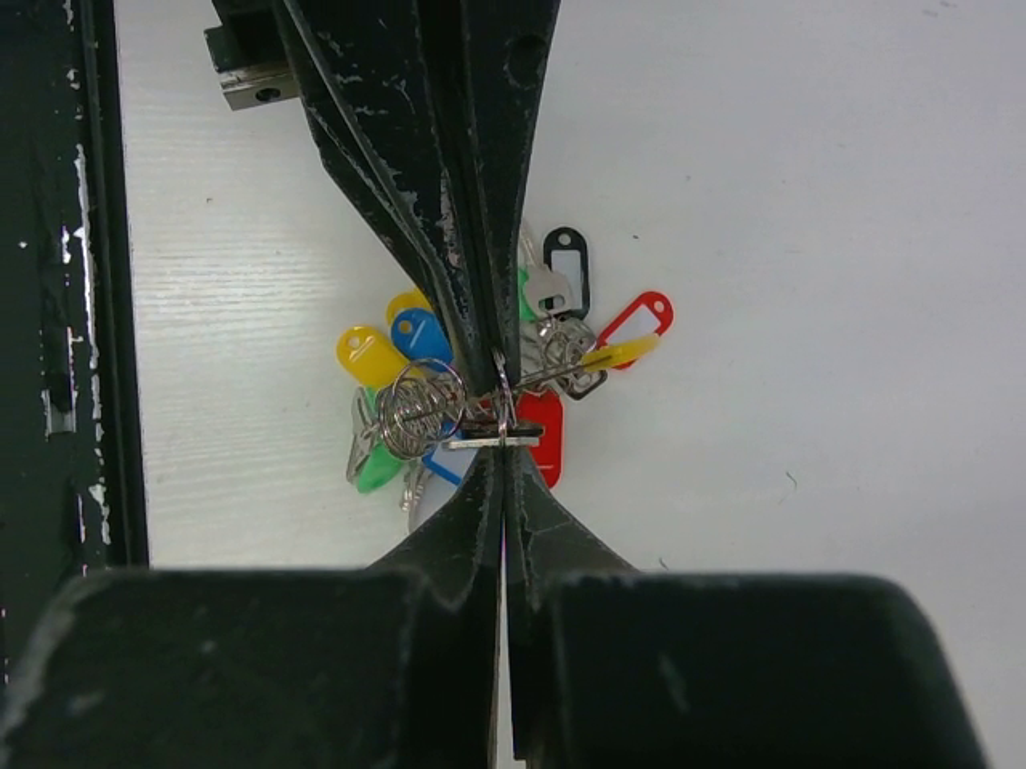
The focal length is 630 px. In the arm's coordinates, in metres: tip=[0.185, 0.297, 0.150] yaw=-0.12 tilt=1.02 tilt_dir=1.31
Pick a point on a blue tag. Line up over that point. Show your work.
Blue tag: at (419, 337)
Spot straight below the gripper: (440, 457)
Offset right in the image: about -0.010 m
Offset up in the image: about 0.053 m
Image right, in the arm's axes = (cos(yaw), sin(yaw)) = (cos(-0.12), sin(-0.12)) = (0.993, -0.120)
Image up, in the arm's axes = (-sin(yaw), cos(yaw)) = (0.120, 0.993)
Move = offset right * image right + offset up * image up = -0.010 * (0.993, -0.120) + 0.053 * (0.120, 0.993) = (-0.004, 0.054) m
Target = tip + move = (0.185, 0.297) + (-0.004, 0.054) = (0.181, 0.351) m
Distance to move = sqrt((-0.004)^2 + 0.054^2) = 0.054 m
Already lined up (within 0.02 m)? 0.054 >= 0.02, so no
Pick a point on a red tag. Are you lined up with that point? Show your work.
Red tag: at (542, 409)
Spot straight below the gripper: (440, 457)
Offset right in the image: about 0.049 m
Offset up in the image: about 0.023 m
Image right, in the arm's axes = (cos(yaw), sin(yaw)) = (cos(-0.12), sin(-0.12)) = (0.993, -0.120)
Image up, in the arm's axes = (-sin(yaw), cos(yaw)) = (0.120, 0.993)
Move = offset right * image right + offset up * image up = 0.049 * (0.993, -0.120) + 0.023 * (0.120, 0.993) = (0.051, 0.017) m
Target = tip + move = (0.185, 0.297) + (0.051, 0.017) = (0.236, 0.314) m
Distance to move = sqrt(0.051^2 + 0.017^2) = 0.054 m
Lined up (within 0.02 m)? 0.054 >= 0.02, so no
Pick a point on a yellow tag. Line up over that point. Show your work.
Yellow tag: at (364, 351)
Spot straight below the gripper: (440, 457)
Offset right in the image: about -0.034 m
Offset up in the image: about 0.046 m
Image right, in the arm's axes = (cos(yaw), sin(yaw)) = (cos(-0.12), sin(-0.12)) = (0.993, -0.120)
Image up, in the arm's axes = (-sin(yaw), cos(yaw)) = (0.120, 0.993)
Move = offset right * image right + offset up * image up = -0.034 * (0.993, -0.120) + 0.046 * (0.120, 0.993) = (-0.028, 0.050) m
Target = tip + move = (0.185, 0.297) + (-0.028, 0.050) = (0.157, 0.347) m
Distance to move = sqrt((-0.028)^2 + 0.050^2) = 0.057 m
Already lined up (within 0.02 m)? 0.057 >= 0.02, so no
